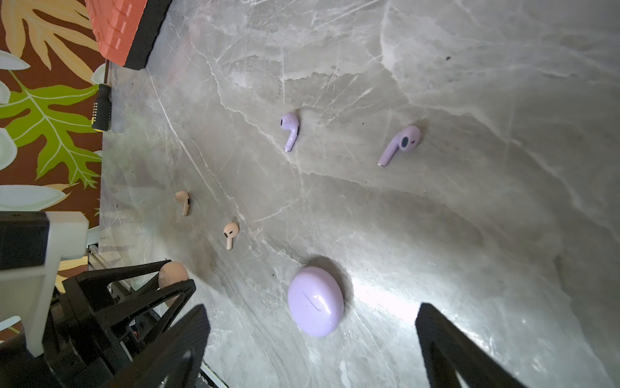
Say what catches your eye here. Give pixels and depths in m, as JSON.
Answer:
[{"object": "pink earbuds", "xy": [183, 201], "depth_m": 0.300}]

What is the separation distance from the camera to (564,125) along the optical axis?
11.1 centimetres

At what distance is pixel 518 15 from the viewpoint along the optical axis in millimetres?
120

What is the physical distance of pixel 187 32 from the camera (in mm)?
306

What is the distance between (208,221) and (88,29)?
60.8 cm

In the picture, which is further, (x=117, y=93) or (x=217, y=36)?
(x=117, y=93)

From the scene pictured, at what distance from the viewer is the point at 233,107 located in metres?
0.252

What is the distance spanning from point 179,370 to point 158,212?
339mm

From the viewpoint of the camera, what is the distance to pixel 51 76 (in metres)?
0.479

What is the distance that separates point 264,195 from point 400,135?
0.455ft

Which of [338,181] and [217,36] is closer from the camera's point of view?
[338,181]

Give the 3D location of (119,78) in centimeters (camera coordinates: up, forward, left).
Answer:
(22.1, 44.8, 39.0)

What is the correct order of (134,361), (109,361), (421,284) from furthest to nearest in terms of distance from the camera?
(109,361)
(421,284)
(134,361)

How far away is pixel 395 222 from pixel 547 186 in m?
0.080

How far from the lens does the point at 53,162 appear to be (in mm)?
498

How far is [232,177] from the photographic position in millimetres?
254

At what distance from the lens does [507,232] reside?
123mm

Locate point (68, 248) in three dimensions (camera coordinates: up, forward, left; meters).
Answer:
(-0.038, 0.160, 0.178)
